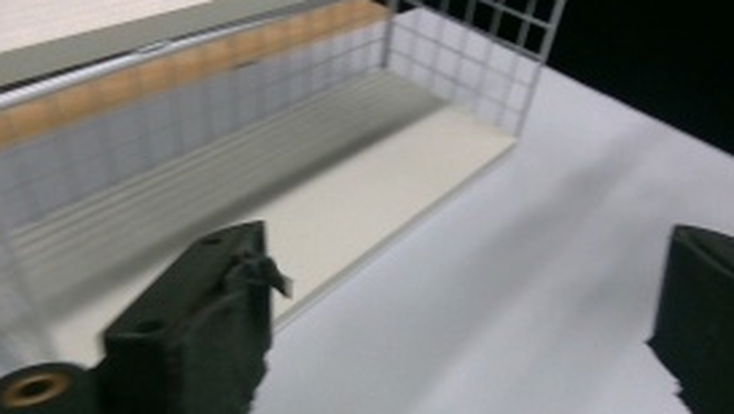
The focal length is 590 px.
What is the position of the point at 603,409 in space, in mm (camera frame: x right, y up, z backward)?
(138, -118, -323)

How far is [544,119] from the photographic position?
0.573m

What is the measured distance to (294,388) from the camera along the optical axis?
315 millimetres

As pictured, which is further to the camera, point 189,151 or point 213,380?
point 189,151

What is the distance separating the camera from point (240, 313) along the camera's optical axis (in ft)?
0.256

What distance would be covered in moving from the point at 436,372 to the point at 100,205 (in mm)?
238

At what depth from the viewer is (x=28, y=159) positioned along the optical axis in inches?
16.95

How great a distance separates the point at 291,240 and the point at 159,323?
31.7cm

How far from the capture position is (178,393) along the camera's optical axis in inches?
2.52

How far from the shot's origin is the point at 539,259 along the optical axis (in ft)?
1.363

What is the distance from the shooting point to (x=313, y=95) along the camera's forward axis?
523 mm

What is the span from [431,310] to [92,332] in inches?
7.58

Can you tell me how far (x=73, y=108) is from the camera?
485mm

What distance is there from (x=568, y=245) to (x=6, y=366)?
14.29 inches

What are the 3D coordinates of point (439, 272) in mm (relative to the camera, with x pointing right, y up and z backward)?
(50, -45, -395)

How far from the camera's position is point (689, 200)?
495mm

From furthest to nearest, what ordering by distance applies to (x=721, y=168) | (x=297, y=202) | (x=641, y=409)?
(x=721, y=168)
(x=297, y=202)
(x=641, y=409)

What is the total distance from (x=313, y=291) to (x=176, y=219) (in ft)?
0.343

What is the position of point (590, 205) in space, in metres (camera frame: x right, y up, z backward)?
(0.186, 0.001, -0.474)

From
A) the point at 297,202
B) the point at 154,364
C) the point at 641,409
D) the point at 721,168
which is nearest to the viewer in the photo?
the point at 154,364

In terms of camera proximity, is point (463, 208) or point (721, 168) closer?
point (463, 208)

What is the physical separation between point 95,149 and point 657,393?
1.378 ft

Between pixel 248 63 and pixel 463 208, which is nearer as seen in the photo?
pixel 463 208
